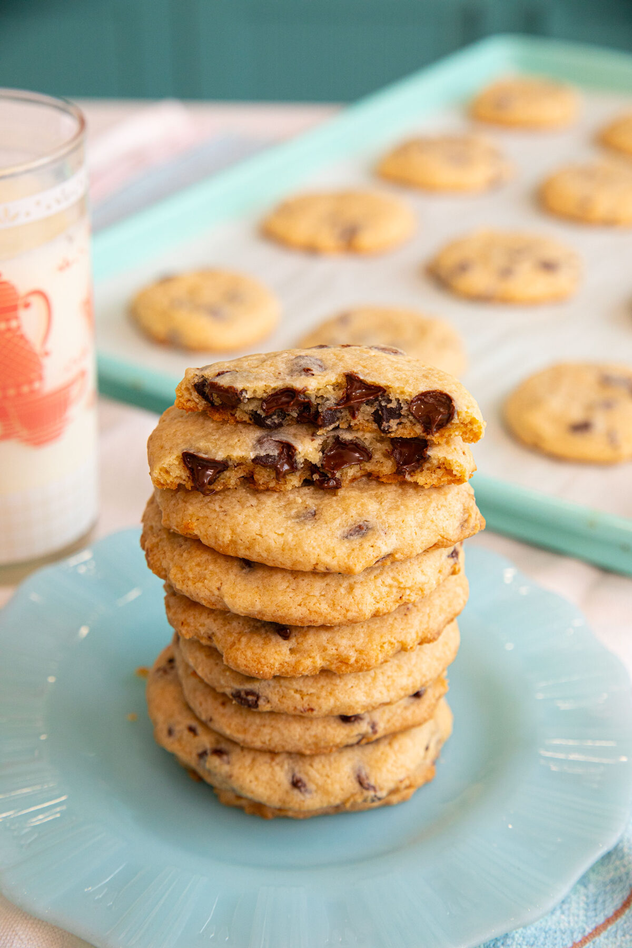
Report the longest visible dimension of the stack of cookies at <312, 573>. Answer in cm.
About 10.6 cm, I think.
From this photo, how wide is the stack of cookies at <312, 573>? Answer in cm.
Probably around 7.2 cm.
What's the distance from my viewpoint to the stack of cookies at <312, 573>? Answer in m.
0.333 m.
